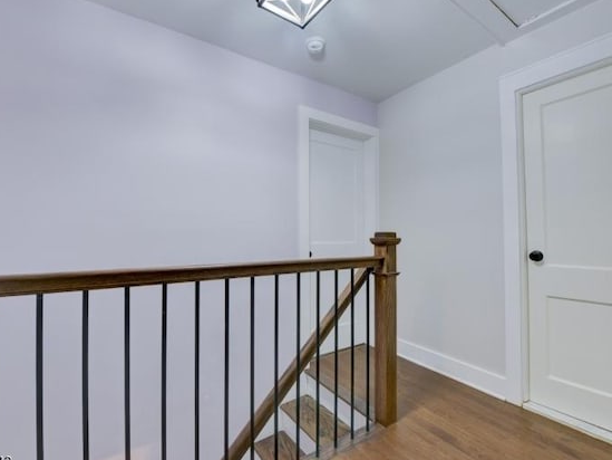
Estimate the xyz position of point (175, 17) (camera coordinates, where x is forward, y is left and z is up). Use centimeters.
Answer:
(191, 78, 127)

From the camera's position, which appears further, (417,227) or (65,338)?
(417,227)

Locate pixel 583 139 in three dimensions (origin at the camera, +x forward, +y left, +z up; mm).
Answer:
(1723, -1522, 497)

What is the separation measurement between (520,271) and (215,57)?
243 centimetres

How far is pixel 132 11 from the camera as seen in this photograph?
73.9 inches

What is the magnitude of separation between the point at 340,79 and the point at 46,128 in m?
2.02

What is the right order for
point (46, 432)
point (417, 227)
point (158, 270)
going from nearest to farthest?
point (158, 270) → point (46, 432) → point (417, 227)

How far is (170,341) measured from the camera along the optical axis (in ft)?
6.50

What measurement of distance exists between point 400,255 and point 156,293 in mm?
1936

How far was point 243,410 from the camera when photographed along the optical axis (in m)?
2.28

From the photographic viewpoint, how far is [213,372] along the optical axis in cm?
213

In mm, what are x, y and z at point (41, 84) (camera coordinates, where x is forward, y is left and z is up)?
(1684, 1393, 765)

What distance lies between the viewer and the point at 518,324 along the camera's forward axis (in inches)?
75.8

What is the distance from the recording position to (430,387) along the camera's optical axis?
2.14 meters

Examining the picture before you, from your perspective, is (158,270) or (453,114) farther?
(453,114)

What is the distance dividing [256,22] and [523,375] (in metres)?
2.69

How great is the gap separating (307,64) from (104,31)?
1292 millimetres

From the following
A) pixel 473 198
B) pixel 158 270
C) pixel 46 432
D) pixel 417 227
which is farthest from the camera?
pixel 417 227

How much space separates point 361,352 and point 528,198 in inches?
70.1

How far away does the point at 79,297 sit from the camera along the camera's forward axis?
1760mm

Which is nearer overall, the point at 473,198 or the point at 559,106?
the point at 559,106

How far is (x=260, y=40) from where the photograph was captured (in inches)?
83.3

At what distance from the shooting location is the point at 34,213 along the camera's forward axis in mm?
1661
